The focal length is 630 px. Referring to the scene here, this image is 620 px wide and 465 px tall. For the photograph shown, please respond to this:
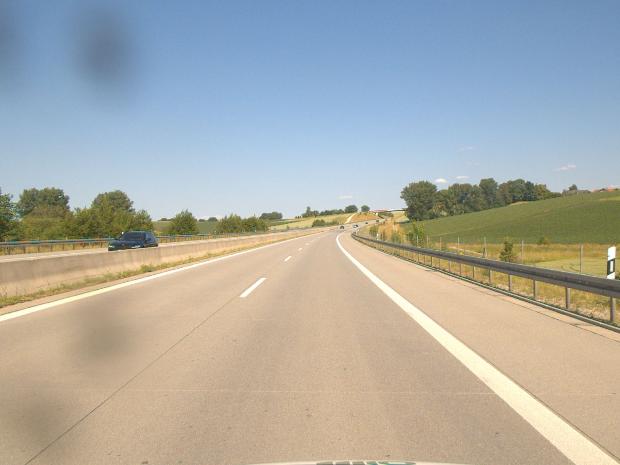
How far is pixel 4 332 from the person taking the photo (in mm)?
9430

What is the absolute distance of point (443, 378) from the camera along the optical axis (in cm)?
657

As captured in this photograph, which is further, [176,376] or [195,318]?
[195,318]

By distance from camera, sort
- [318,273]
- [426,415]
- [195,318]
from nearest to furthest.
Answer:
[426,415], [195,318], [318,273]

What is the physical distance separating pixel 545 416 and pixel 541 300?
9.42m

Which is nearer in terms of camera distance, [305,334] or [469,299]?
[305,334]

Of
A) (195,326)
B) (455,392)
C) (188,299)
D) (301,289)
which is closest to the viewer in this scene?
(455,392)

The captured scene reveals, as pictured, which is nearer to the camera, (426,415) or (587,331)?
(426,415)

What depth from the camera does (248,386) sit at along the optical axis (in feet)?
20.3

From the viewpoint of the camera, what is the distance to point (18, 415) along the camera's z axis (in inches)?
208

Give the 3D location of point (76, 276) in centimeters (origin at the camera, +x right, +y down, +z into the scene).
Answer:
(-627, 111, 1706)

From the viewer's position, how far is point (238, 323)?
10.5 meters

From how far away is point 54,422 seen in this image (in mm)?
5023

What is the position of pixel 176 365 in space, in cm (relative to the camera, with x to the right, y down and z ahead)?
(-154, 146, 727)

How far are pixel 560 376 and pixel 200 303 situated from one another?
822cm

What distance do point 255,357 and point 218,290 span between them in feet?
28.8

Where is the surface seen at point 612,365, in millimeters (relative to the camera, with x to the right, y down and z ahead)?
(3546, 1492, 7231)

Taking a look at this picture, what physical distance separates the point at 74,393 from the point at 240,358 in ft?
6.91

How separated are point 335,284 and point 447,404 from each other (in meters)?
12.8

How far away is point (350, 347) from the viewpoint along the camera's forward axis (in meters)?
8.41

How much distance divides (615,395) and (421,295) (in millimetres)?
9297

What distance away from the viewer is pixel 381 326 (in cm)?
1020

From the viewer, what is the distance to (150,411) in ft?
17.6
